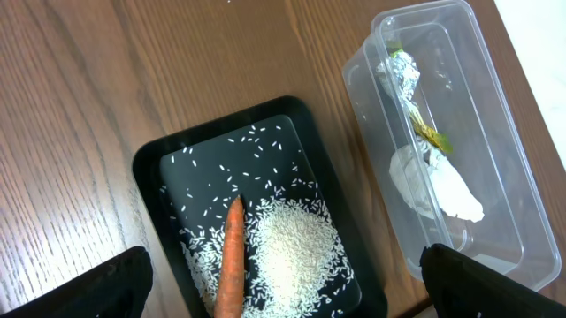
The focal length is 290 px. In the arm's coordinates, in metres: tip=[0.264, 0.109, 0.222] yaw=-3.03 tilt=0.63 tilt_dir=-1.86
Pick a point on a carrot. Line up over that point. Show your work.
Carrot: pixel (228, 304)
Where the gripper would land: (225, 214)
Gap right in the picture ≈ 0.004 m
Gap up in the picture ≈ -0.086 m
Picture right, in the arm's axes = (cos(yaw), sin(yaw)) = (cos(-3.03), sin(-3.03)) = (-0.994, -0.111)
Picture up, in the arm's axes = (-sin(yaw), cos(yaw)) = (0.111, -0.994)
Move = gap right × picture right + gap up × picture up = 0.004 × (-0.994, -0.111) + (-0.086) × (0.111, -0.994) = (-0.014, 0.085) m
Goal = tip + move = (0.264, 0.109) + (-0.014, 0.085) = (0.250, 0.194) m
Length of the move = √((-0.014)² + 0.085²) = 0.086 m
Lined up already (within 0.02 m)? 0.086 ≥ 0.02, so no
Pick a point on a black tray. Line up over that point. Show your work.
Black tray: pixel (197, 175)
Where the gripper would land: (225, 214)
Gap right in the picture ≈ -0.031 m
Gap up in the picture ≈ 0.042 m
Picture right, in the arm's axes = (cos(yaw), sin(yaw)) = (cos(-3.03), sin(-3.03)) = (-0.994, -0.111)
Picture up, in the arm's axes = (-sin(yaw), cos(yaw)) = (0.111, -0.994)
Move = gap right × picture right + gap up × picture up = -0.031 × (-0.994, -0.111) + 0.042 × (0.111, -0.994) = (0.035, -0.038) m
Goal = tip + move = (0.264, 0.109) + (0.035, -0.038) = (0.299, 0.071) m
Length of the move = √(0.035² + (-0.038)²) = 0.052 m
Lined up already (within 0.02 m)? 0.052 ≥ 0.02, so no
